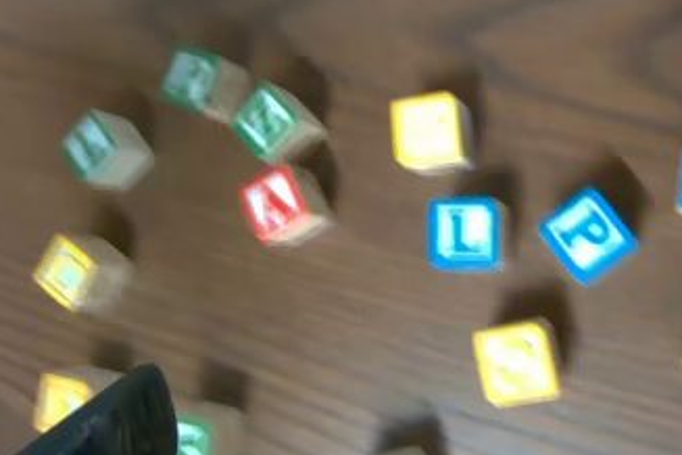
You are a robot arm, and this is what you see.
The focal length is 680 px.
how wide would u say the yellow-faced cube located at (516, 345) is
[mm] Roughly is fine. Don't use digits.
Thirty-four millimetres
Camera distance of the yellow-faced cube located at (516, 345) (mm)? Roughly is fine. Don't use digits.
Two hundred eighty-seven millimetres
